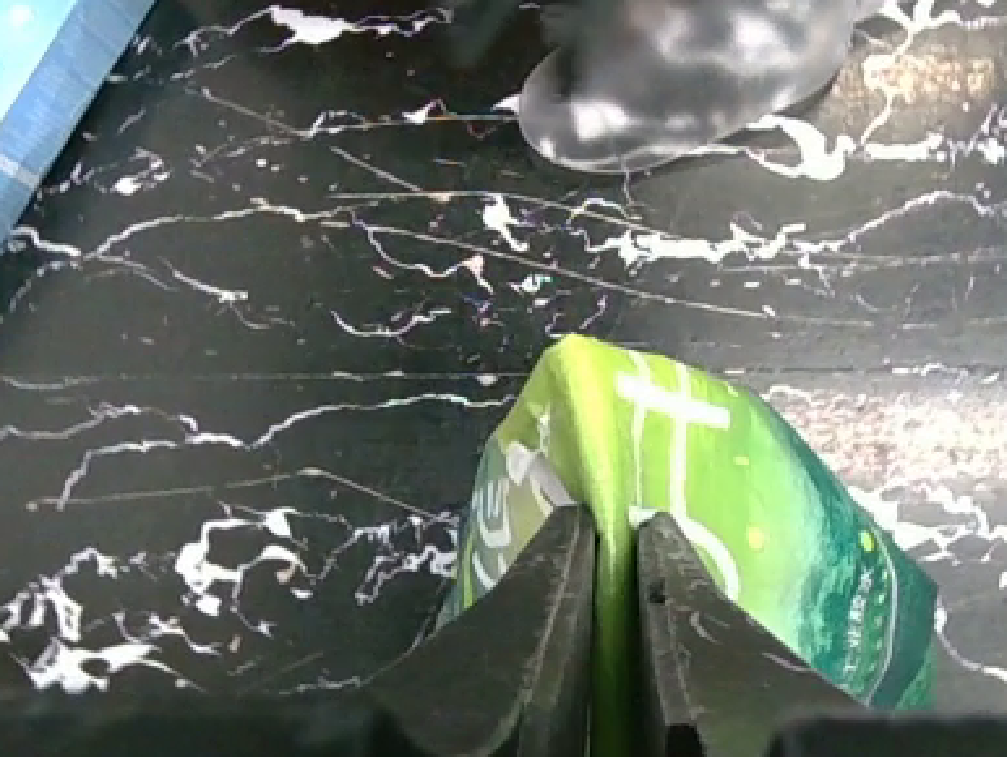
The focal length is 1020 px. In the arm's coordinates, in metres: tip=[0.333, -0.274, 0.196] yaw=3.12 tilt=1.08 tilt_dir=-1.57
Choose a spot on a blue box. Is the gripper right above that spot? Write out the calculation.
Blue box: at (35, 30)
Spot straight below the gripper: (614, 538)
Error right in the picture ~ -0.198 m
Error up in the picture ~ 0.173 m
Picture right, in the arm's axes = (cos(yaw), sin(yaw)) = (cos(3.12), sin(3.12)) = (-1.000, 0.022)
Picture up, in the arm's axes = (-sin(yaw), cos(yaw)) = (-0.022, -1.000)
Move = error right * picture right + error up * picture up = -0.198 * (-1.000, 0.022) + 0.173 * (-0.022, -1.000) = (0.194, -0.177) m
New position = tip + move = (0.333, -0.274) + (0.194, -0.177) = (0.527, -0.451) m
Distance to move = sqrt(0.194**2 + (-0.177)**2) = 0.263 m
Lined up (within 0.02 m)? 0.263 >= 0.02, so no
